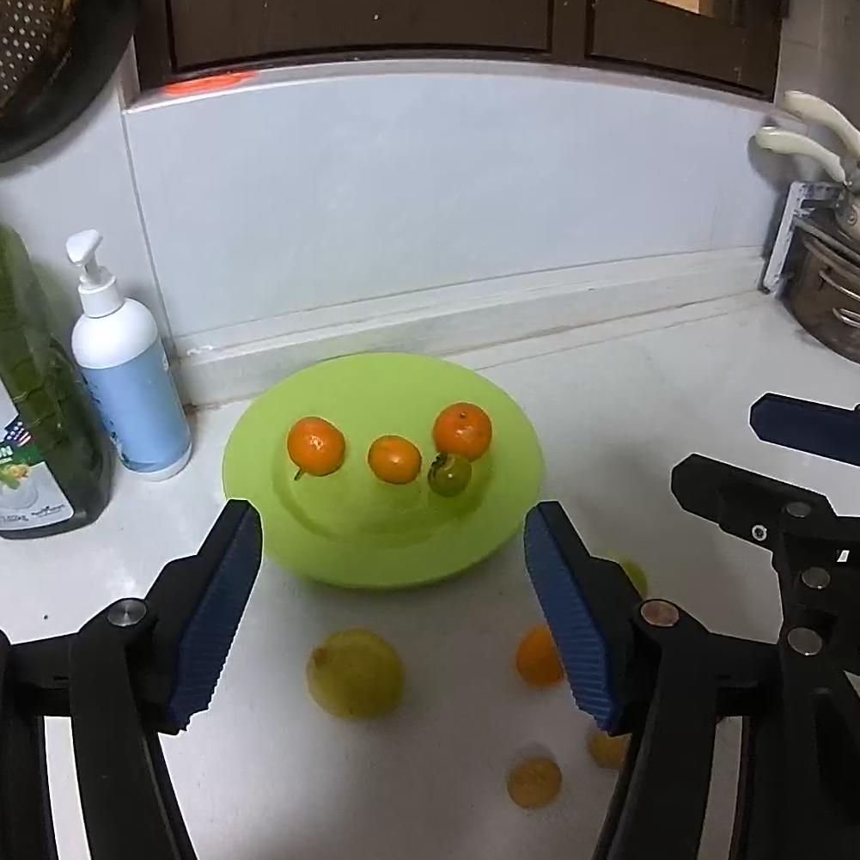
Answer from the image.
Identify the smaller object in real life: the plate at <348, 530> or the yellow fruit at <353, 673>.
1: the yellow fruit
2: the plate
1
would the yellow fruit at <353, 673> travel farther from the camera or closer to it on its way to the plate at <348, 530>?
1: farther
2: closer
1
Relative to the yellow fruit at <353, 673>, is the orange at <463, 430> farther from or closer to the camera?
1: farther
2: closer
1
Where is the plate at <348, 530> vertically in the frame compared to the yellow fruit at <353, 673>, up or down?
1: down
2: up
2
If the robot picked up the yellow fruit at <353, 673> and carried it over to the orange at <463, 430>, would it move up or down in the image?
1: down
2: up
2
